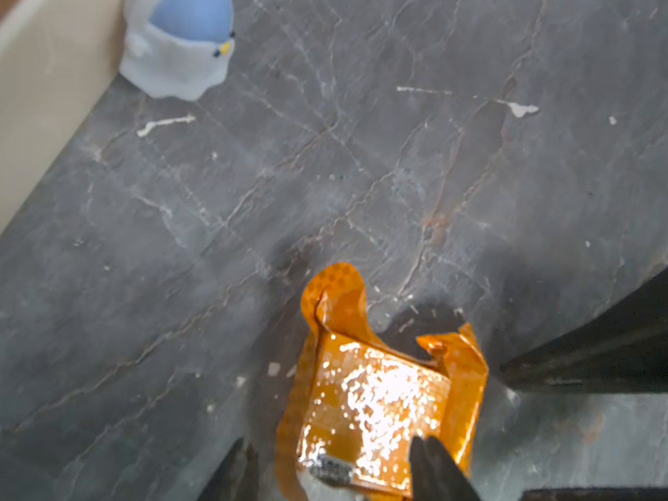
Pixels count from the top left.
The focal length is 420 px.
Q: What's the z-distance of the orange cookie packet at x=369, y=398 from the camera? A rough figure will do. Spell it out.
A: four inches
